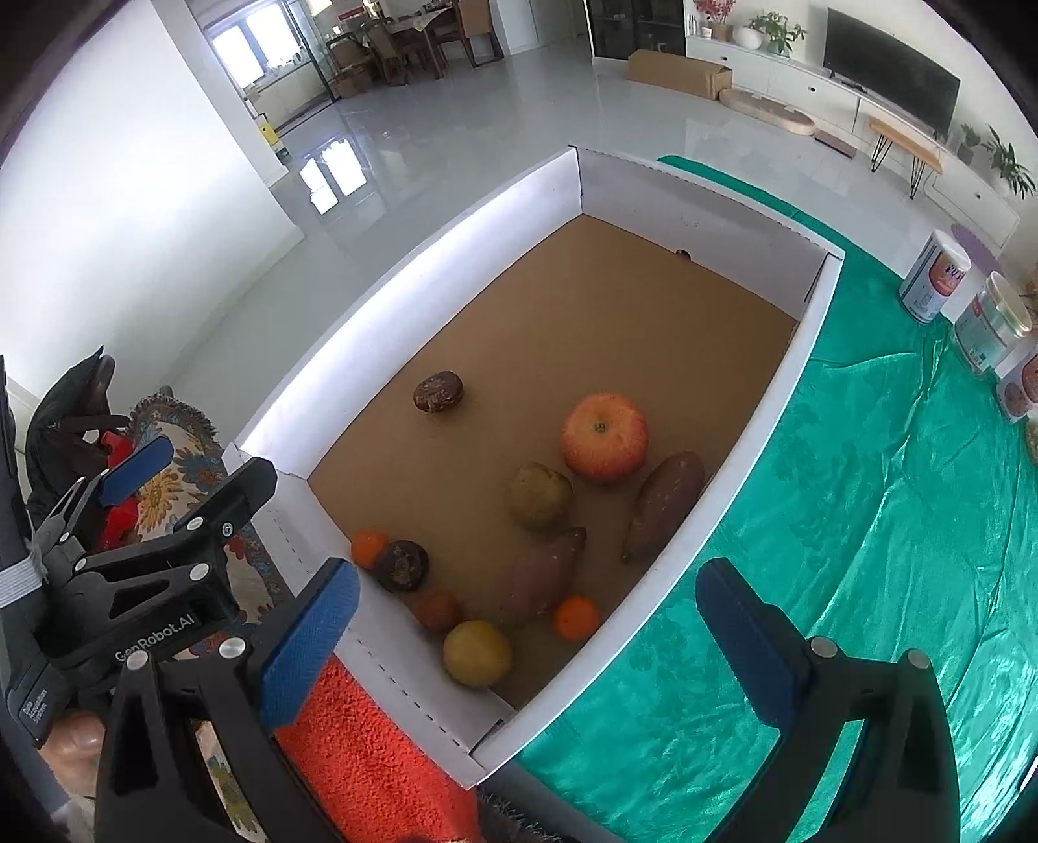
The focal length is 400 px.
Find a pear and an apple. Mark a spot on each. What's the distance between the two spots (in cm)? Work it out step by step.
Pear: pixel (539, 497), depth: about 30.5 cm
Apple: pixel (605, 436), depth: about 29.0 cm
Difference in the image plane: about 6.6 cm
Depth difference = 30.5 - 29.0 = 1.5 cm
Straight-line distance = sqrt(difference in the image plane^2 + depth difference^2) = sqrt(6.6^2 + 1.5^2) = 6.8 cm
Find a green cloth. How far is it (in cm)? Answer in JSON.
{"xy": [844, 552], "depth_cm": 25.4}
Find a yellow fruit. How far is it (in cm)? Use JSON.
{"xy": [477, 652], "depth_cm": 25.9}
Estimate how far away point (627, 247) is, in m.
0.410
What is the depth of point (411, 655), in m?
0.256
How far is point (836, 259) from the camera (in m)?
0.251
